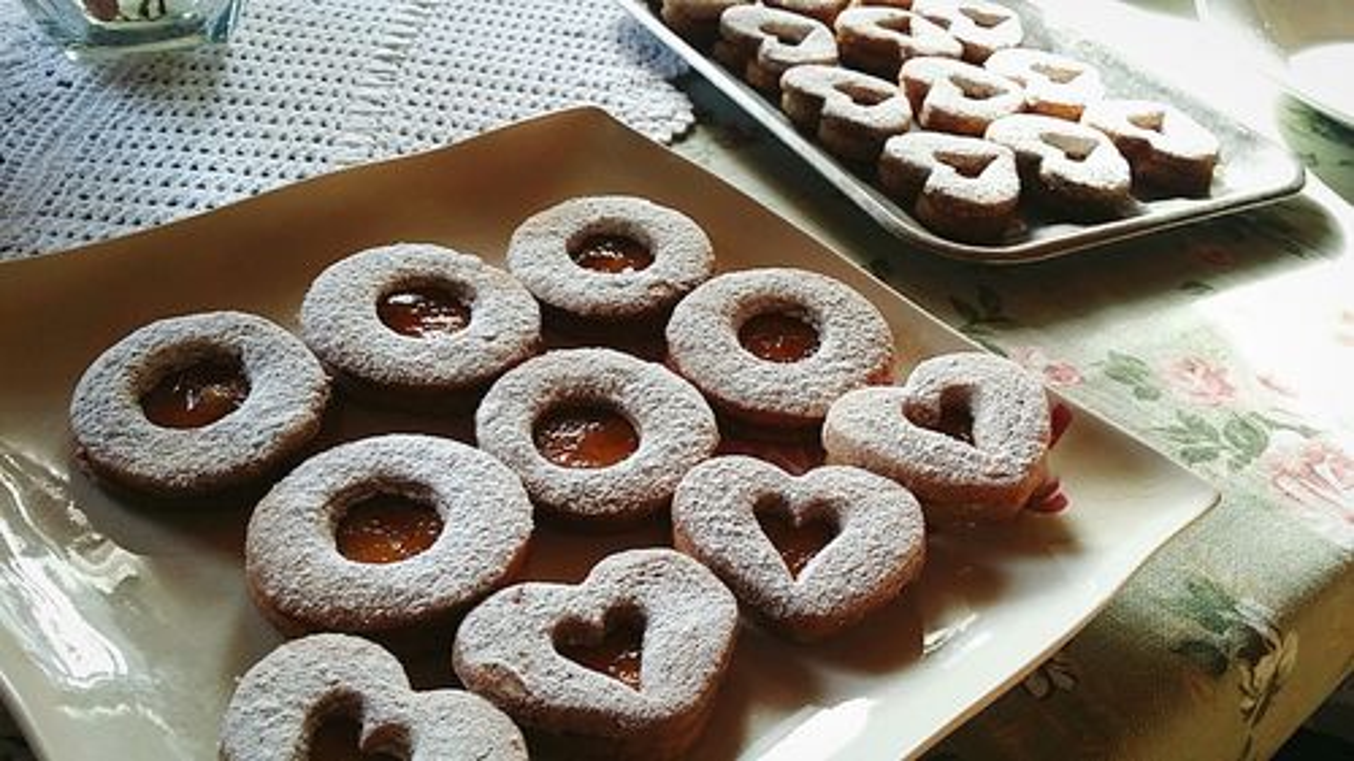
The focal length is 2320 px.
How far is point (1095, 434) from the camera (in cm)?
45.7
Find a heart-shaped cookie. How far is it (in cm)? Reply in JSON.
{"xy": [588, 618], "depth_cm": 41.1}
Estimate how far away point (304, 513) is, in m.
0.43
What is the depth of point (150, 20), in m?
0.57
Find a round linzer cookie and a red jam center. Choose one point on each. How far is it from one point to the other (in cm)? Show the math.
Round linzer cookie: pixel (385, 537), depth ~ 43.4 cm
Red jam center: pixel (196, 396), depth ~ 45.5 cm
Gap across the image ~ 4.8 cm
Depth gap = 45.5 - 43.4 = 2.1 cm
Total distance = sqrt(gap across the image**2 + depth gap**2) = sqrt(4.8**2 + 2.1**2) = 5.2 cm
